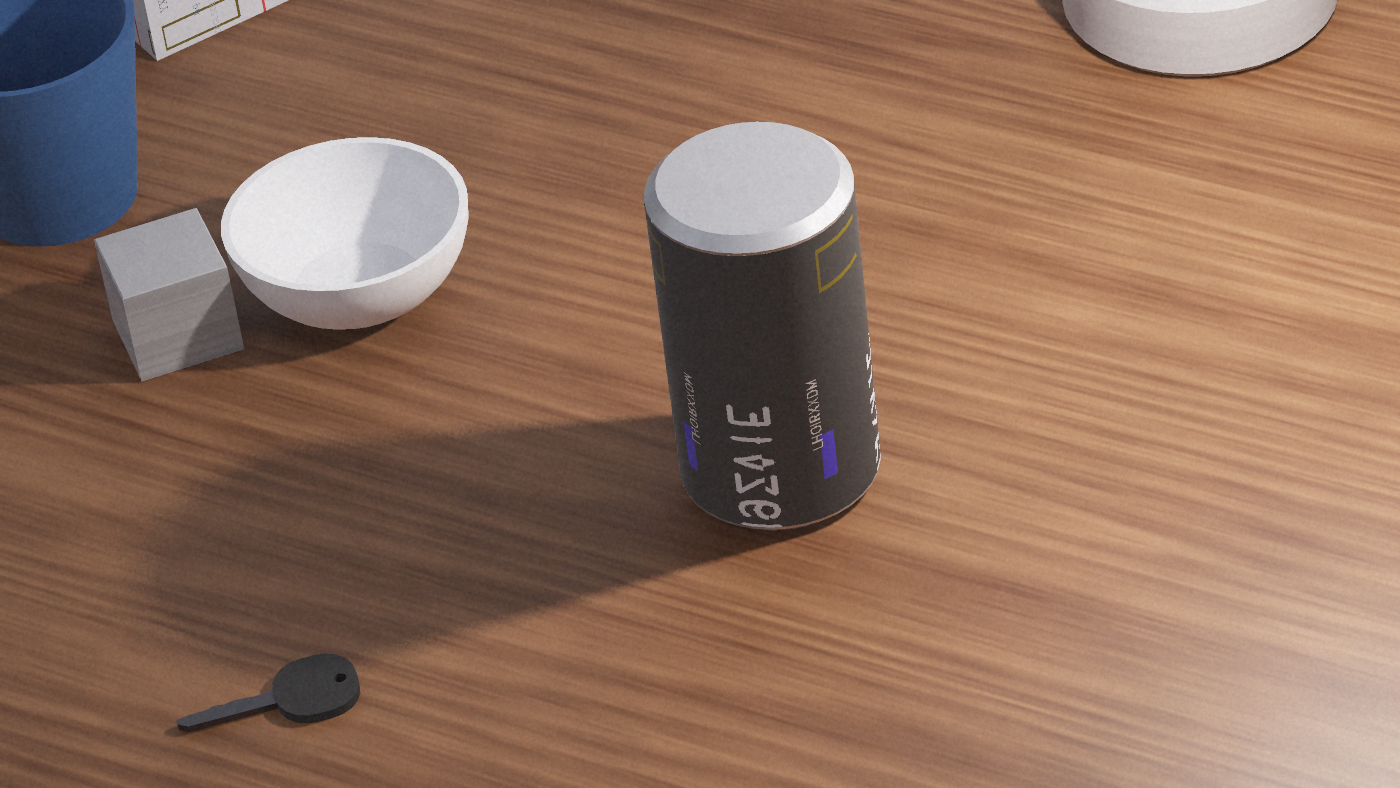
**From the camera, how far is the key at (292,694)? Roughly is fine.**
5 feet.

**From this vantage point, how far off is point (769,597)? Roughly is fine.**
5 feet.

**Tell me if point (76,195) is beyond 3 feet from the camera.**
Yes.

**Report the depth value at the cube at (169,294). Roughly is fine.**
5 feet.

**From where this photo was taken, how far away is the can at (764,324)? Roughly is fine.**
5 feet.

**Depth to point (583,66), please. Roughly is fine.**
5 feet.

